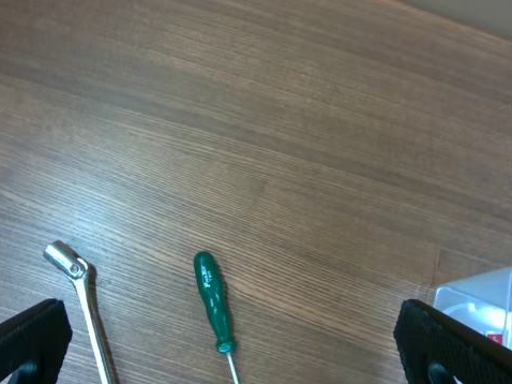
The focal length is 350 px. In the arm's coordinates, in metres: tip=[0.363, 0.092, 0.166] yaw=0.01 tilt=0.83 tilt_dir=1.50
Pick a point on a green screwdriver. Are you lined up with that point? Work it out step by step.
Green screwdriver: pixel (209, 279)
Where the gripper would land if lowered straight down: (211, 323)
Error right in the image ≈ -0.003 m
Error up in the image ≈ 0.031 m
Image right, in the arm's axes = (cos(yaw), sin(yaw)) = (cos(0.01), sin(0.01)) = (1.000, 0.010)
Image up, in the arm's axes = (-sin(yaw), cos(yaw)) = (-0.010, 1.000)
Move = error right × image right + error up × image up = -0.003 × (1.000, 0.010) + 0.031 × (-0.010, 1.000) = (-0.003, 0.031) m
New position = tip + move = (0.363, 0.092) + (-0.003, 0.031) = (0.360, 0.123) m
Length of the move = √((-0.003)² + 0.031²) = 0.031 m
Lined up (within 0.02 m)? 0.031 ≥ 0.02, so no
